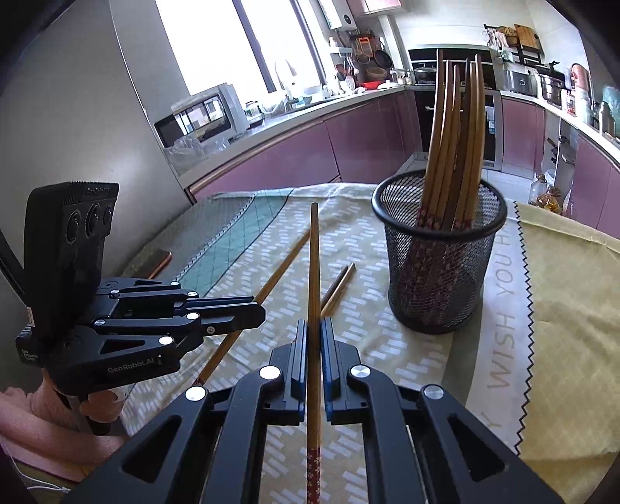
what depth is the phone located at 155,263 at

Approx. 37.4 cm.

Quick one: depth of the point at 215,319?

Approx. 13.5 cm.

Report the depth value at the point at 364,175.

Approx. 137.0 cm.

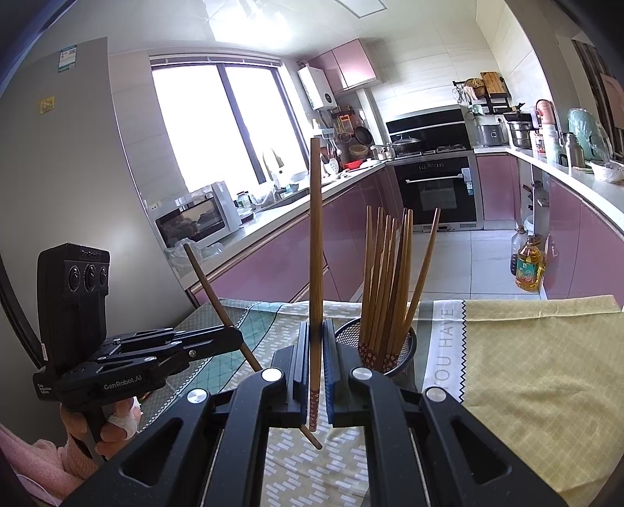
what depth is the point at 498,334 at

Approx. 24.5 cm.

Quick one: depth of the point at 288,358?

Approx. 8.9 cm.

Report the depth value at the point at 282,406.

Approx. 6.7 cm.

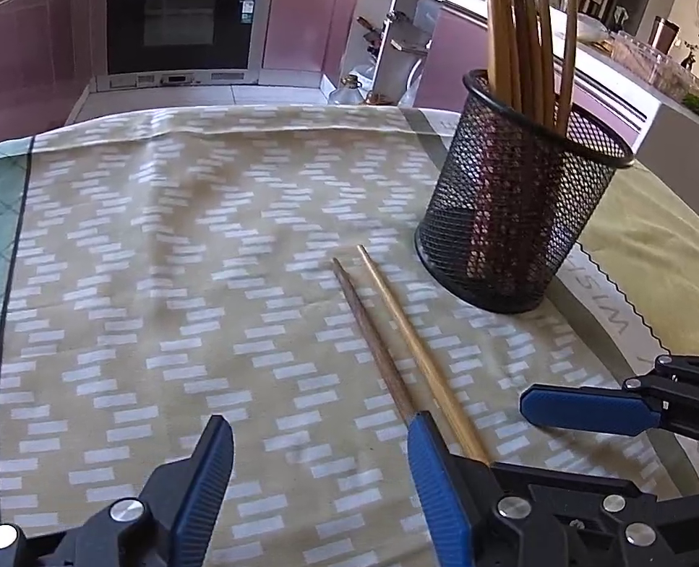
what depth is the patterned tablecloth located at 173,291 at

Approx. 18.0 cm.

Quick one: depth of the point at 67,543?

Approx. 6.2 cm.

Report the depth value at the point at 351,555.

Approx. 12.1 cm.

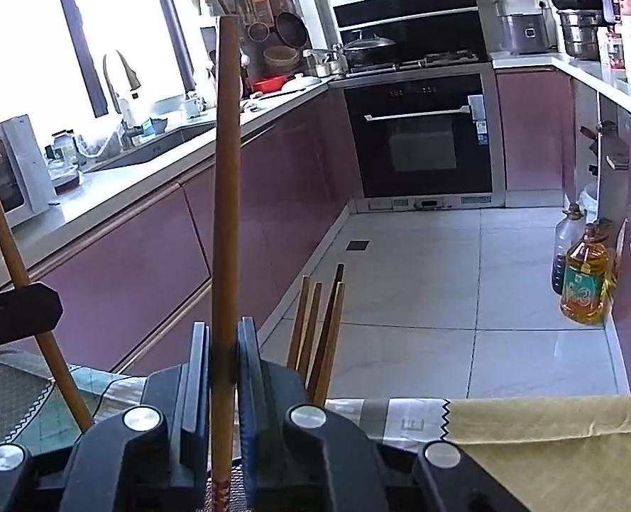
what depth is the point at 375,479 at

Approx. 6.7 cm.

Quick one: depth of the point at 446,274?

Approx. 183.2 cm.

Report the depth value at the point at 133,81.

Approx. 131.2 cm.

